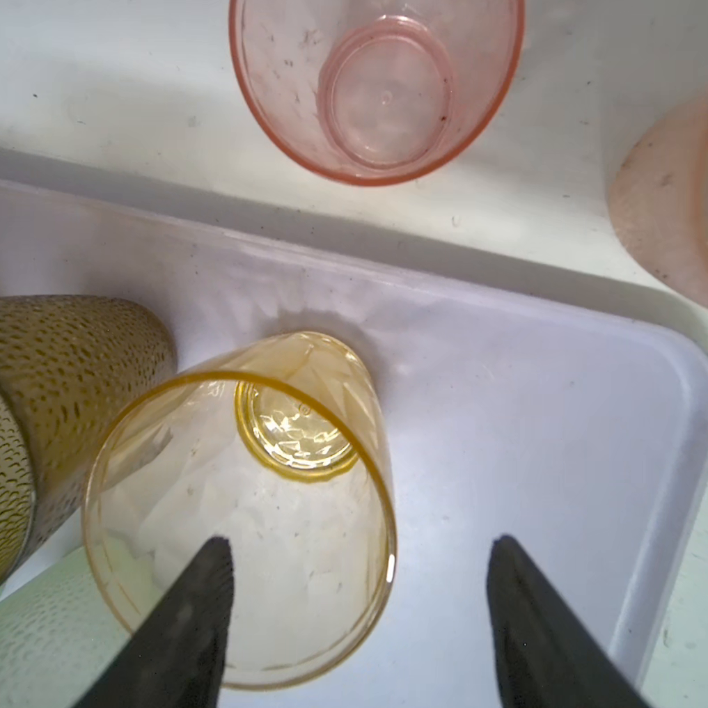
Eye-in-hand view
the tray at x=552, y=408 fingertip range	132 mm.
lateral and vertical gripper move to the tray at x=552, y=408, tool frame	80 mm to the right, then 41 mm down.
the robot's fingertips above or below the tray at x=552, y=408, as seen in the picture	Below.
